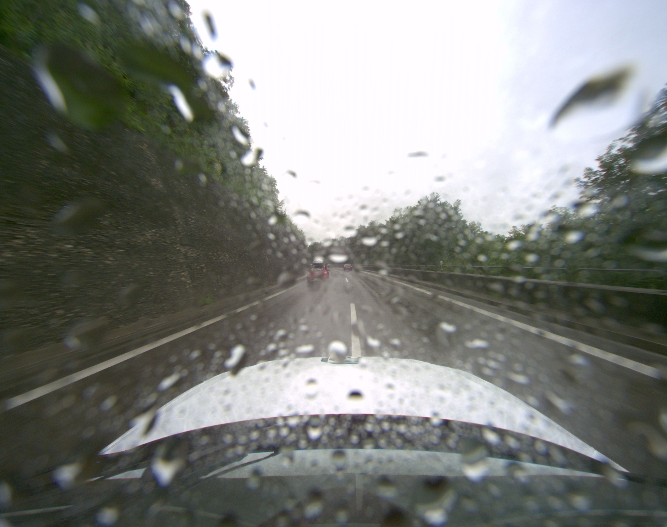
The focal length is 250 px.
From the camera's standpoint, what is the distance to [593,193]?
11.0m

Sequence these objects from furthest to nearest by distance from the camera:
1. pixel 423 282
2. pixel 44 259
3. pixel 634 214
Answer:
1. pixel 423 282
2. pixel 634 214
3. pixel 44 259

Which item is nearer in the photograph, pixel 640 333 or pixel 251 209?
pixel 640 333

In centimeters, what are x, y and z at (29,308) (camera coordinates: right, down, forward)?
(-540, 81, 436)

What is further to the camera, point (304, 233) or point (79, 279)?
point (304, 233)

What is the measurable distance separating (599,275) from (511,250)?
971 centimetres

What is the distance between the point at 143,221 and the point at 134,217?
285 mm

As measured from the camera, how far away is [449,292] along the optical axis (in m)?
12.0

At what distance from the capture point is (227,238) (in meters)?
13.1

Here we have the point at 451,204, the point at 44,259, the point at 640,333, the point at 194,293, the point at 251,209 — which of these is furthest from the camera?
the point at 451,204

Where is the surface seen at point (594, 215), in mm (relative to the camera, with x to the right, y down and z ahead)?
(11861, -2133, 11539)

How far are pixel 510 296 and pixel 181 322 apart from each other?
10449 mm

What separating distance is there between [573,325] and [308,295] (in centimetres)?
1529

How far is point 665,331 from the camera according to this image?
439cm

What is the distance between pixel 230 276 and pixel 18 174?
24.8 feet

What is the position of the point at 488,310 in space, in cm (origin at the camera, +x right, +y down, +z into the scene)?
(453, 146, 753)

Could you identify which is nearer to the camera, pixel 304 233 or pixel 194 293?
pixel 194 293

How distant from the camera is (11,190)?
15.3 ft

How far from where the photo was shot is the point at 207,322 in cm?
692

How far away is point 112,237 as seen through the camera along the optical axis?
21.0 ft

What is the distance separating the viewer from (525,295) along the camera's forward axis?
7998mm

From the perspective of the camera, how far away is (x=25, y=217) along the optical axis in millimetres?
4770

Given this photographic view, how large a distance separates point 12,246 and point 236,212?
1136 cm
